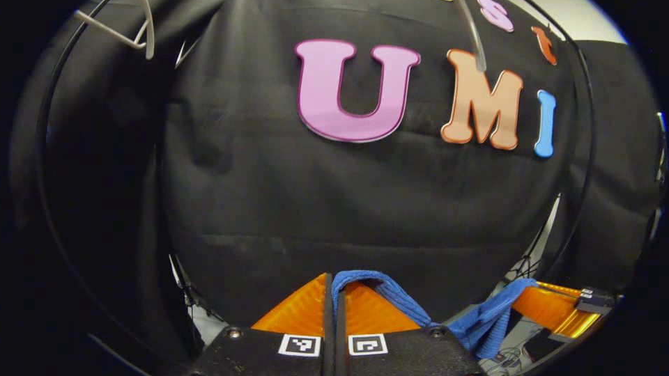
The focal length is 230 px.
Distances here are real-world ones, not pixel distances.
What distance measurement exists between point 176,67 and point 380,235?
2.360ft

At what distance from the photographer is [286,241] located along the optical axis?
51.7cm

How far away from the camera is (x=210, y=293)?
0.534 metres

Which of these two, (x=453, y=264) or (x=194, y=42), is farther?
(x=453, y=264)

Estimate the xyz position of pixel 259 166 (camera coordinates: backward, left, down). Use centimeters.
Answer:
(-48.5, 17.1, -5.5)

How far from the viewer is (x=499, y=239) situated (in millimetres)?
557

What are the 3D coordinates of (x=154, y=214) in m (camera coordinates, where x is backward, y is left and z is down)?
(-0.412, 0.441, 0.085)

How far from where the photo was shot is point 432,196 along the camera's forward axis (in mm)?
528

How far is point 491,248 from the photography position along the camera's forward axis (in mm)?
566

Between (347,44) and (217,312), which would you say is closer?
(347,44)

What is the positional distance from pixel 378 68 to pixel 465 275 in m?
0.751

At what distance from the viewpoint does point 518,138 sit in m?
0.498

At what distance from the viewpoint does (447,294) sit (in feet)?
2.026

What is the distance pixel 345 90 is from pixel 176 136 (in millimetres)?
428

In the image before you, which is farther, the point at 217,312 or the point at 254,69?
the point at 217,312

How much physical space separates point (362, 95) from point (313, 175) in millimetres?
243

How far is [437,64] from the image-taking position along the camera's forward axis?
451mm
